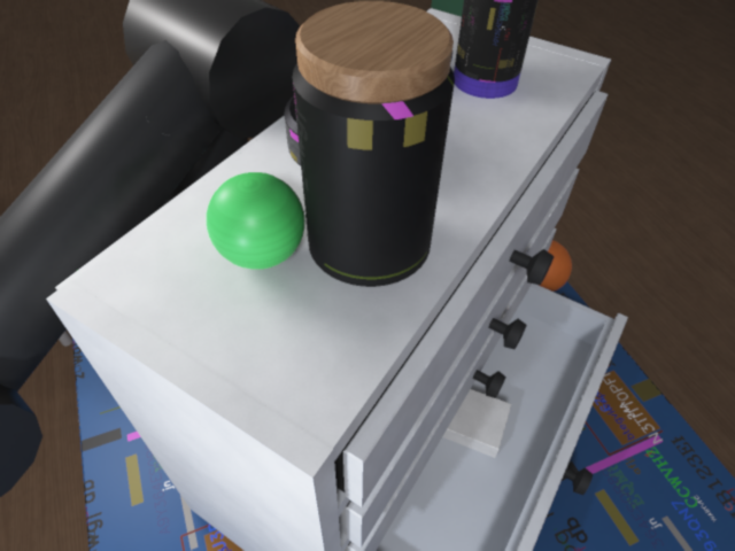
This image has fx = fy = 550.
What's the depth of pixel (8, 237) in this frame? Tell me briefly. The z-distance from the camera to pixel (8, 237) is 37.1 centimetres.
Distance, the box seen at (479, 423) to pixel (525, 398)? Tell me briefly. Straight-line distance, the box seen at (479, 423) to pixel (525, 398): 8.2 centimetres.
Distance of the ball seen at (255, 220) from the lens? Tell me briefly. In this image, the depth of the ball seen at (255, 220) is roughly 29.5 centimetres.
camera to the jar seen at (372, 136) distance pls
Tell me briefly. Measured from the camera, the jar seen at (372, 136) is 24.2 centimetres away.
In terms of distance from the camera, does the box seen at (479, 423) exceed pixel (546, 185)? Yep
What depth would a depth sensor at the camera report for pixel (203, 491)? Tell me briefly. Pixel (203, 491) has a depth from the camera of 46.1 centimetres.
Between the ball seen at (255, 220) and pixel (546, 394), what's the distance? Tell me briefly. The direct distance between the ball seen at (255, 220) and pixel (546, 394) works out to 49.6 centimetres.
